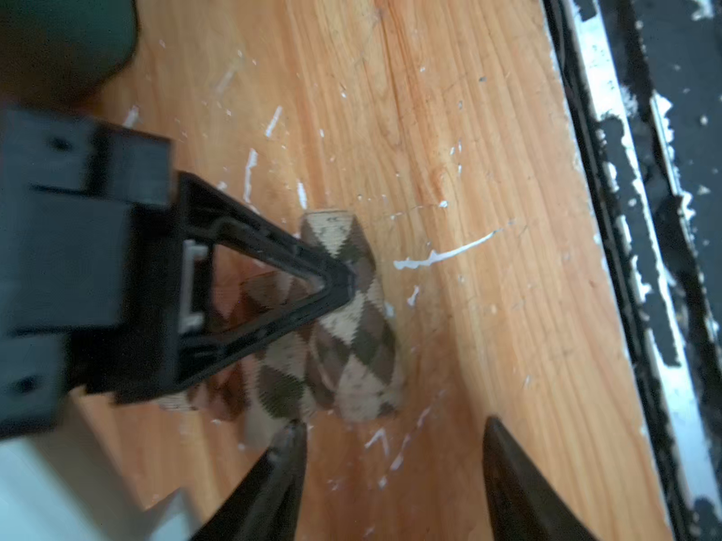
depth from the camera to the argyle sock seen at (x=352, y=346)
Roughly 14.6 centimeters

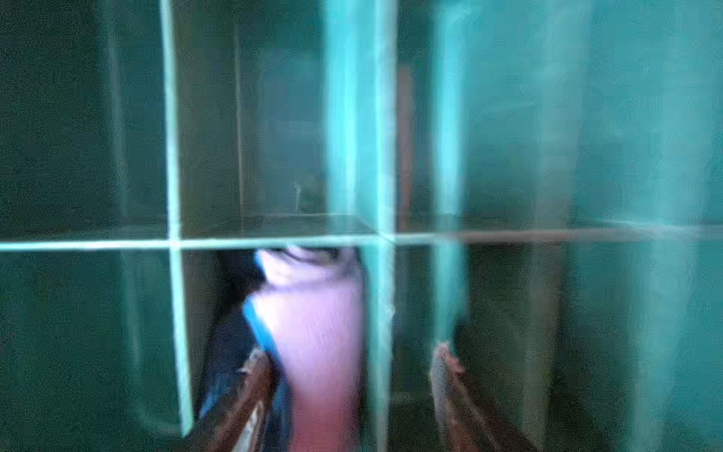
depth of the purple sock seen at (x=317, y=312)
Roughly 8.7 centimeters

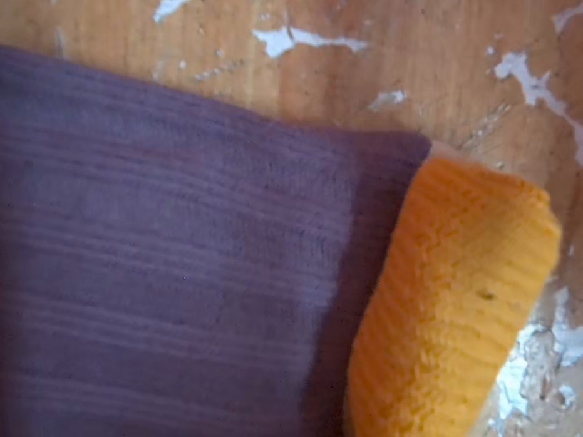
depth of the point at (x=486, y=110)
Roughly 9.1 centimeters

